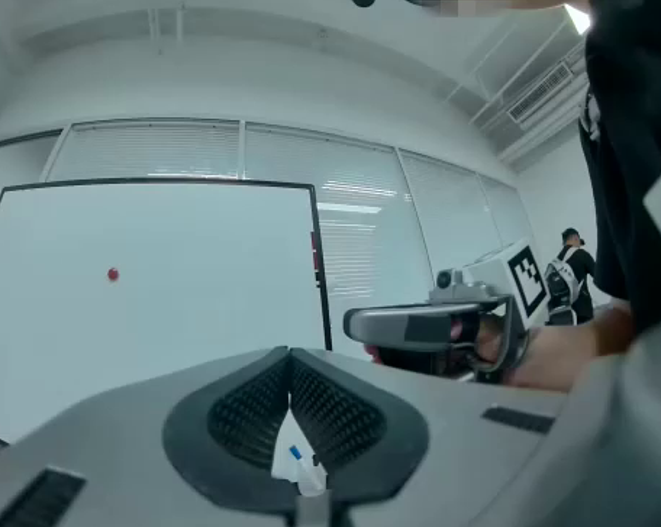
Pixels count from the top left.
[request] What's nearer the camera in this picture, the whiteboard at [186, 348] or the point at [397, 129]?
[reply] the whiteboard at [186, 348]
